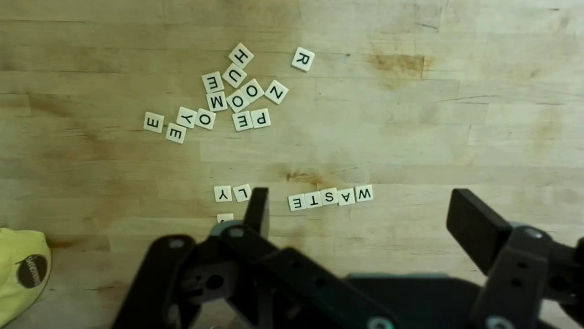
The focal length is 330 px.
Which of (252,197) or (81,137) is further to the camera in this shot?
(81,137)

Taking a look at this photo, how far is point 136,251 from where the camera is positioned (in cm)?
40.7

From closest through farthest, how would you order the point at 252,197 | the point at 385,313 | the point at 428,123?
the point at 385,313, the point at 252,197, the point at 428,123

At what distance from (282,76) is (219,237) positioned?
260 mm

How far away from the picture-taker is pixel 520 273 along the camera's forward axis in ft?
0.289

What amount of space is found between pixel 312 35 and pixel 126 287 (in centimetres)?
37.7

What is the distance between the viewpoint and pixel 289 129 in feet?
1.188

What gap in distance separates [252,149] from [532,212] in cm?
33.7

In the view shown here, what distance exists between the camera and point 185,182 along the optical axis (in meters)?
0.380

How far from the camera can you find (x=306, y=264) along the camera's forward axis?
91 mm

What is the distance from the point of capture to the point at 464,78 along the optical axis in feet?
1.141

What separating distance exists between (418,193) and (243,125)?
21.4 centimetres

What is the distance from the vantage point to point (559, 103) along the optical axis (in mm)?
356

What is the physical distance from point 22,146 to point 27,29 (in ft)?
0.406

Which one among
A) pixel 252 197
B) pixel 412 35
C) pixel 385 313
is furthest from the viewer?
pixel 412 35

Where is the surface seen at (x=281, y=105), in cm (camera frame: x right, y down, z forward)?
(-1.3, -6.4, 35.4)

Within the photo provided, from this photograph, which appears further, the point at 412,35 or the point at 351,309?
the point at 412,35

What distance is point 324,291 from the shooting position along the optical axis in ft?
0.266

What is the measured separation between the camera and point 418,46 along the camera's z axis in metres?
0.338

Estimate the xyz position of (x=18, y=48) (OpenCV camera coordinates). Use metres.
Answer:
(-0.276, -0.117, 0.334)

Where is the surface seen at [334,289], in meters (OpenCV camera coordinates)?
(0.010, 0.030, 0.081)

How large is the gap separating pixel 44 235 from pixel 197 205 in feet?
0.620
